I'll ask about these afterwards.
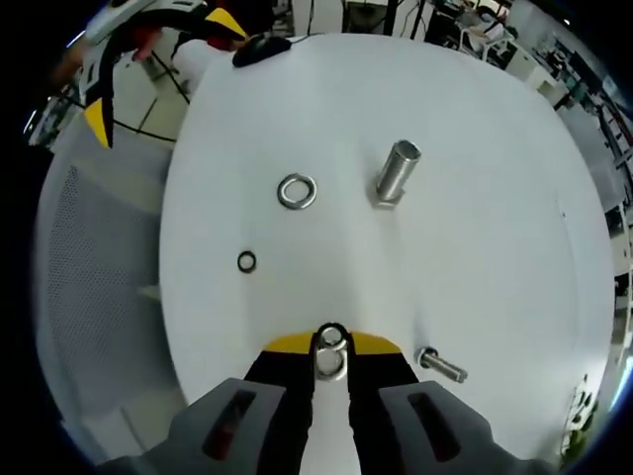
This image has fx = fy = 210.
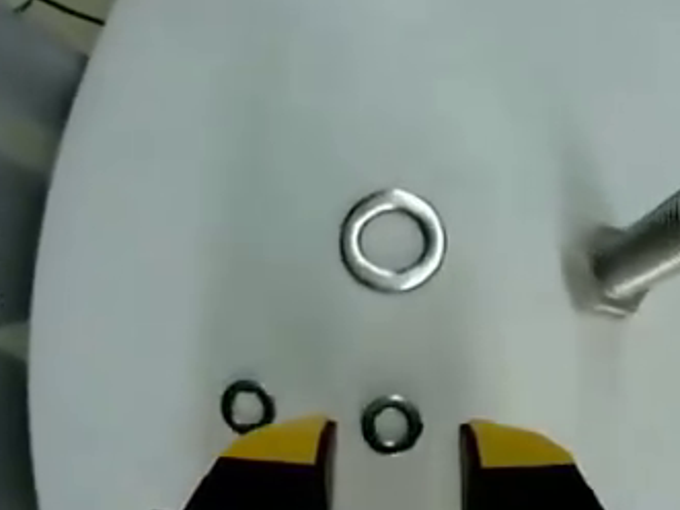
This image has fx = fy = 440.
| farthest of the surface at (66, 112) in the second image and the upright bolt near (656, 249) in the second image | The surface at (66, 112) in the second image. |
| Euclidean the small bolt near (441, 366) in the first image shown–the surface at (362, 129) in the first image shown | 224 millimetres. |
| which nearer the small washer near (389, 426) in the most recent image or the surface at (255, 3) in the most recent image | The small washer near (389, 426) in the most recent image. |
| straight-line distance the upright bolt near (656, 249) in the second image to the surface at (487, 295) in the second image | 59 millimetres. |
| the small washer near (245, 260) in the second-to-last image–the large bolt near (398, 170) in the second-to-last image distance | 134 millimetres. |
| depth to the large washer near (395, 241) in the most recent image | 144 millimetres. |
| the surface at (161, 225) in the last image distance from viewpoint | 156 millimetres. |
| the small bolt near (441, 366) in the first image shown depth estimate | 107 millimetres. |
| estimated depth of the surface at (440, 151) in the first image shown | 189 millimetres. |
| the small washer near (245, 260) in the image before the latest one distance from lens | 164 millimetres. |
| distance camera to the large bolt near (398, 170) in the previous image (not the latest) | 124 millimetres. |
